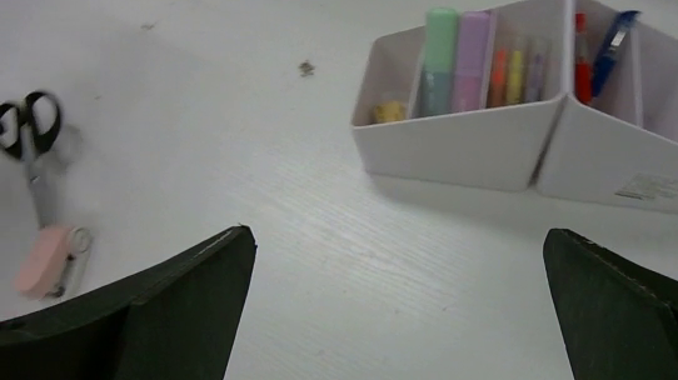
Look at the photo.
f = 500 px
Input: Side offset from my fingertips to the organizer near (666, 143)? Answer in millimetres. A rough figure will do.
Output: 169 right
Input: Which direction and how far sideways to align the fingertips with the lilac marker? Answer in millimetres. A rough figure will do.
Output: 54 right
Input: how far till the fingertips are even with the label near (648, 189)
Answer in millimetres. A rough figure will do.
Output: 146
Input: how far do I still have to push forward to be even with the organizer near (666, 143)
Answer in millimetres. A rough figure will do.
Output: 134
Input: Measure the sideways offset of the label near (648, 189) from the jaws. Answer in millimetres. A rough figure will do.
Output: 186 right
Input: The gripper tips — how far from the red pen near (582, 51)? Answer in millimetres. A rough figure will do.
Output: 252
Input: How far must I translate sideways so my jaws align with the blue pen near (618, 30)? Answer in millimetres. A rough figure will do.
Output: 154 right
